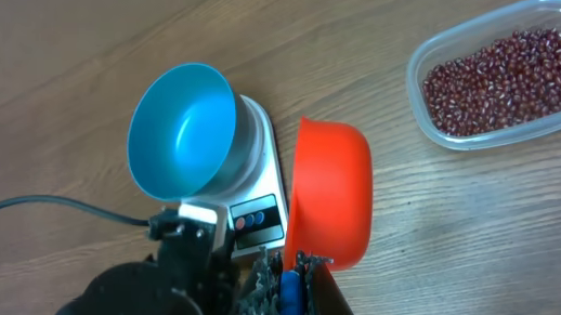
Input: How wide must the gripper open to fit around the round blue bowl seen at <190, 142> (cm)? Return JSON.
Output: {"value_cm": 16.3}
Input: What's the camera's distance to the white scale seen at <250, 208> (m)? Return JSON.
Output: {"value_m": 0.442}
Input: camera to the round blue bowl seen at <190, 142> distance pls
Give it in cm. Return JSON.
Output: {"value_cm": 48.3}
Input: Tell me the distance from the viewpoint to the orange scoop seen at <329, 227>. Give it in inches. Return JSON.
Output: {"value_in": 4.5}
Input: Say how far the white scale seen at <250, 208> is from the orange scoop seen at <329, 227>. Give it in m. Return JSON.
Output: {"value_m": 0.341}
